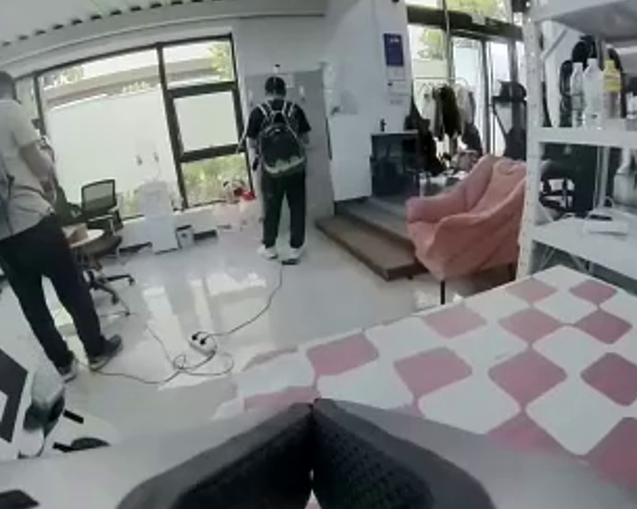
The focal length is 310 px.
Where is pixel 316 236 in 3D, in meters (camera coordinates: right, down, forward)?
(-0.023, -0.192, 3.405)

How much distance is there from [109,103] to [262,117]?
7.670ft

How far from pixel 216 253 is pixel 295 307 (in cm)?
155.0

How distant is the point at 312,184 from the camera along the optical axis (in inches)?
143.98

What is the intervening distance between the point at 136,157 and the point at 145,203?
21.21 inches

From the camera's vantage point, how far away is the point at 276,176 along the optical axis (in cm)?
257.7

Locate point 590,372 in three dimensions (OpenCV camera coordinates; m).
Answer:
(0.318, 0.141, 0.293)

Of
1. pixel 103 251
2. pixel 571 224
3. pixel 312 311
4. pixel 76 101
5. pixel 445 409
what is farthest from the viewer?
pixel 76 101

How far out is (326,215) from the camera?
149.52 inches

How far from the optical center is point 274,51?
337.8 centimetres

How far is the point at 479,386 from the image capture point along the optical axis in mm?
313

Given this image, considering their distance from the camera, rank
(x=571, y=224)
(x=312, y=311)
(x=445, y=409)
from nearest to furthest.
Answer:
1. (x=445, y=409)
2. (x=571, y=224)
3. (x=312, y=311)

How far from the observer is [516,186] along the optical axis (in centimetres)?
150.9

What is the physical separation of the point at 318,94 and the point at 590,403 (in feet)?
12.21

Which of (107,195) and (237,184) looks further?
(237,184)

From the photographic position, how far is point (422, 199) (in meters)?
2.04

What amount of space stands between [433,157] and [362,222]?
1.90 metres

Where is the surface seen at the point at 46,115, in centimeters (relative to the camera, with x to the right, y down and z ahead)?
(-335.2, -168.7, 299.2)

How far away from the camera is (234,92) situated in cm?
368.5

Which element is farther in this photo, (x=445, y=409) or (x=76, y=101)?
(x=76, y=101)

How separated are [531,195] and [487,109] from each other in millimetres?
4754

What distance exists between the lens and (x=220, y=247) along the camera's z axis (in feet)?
11.34
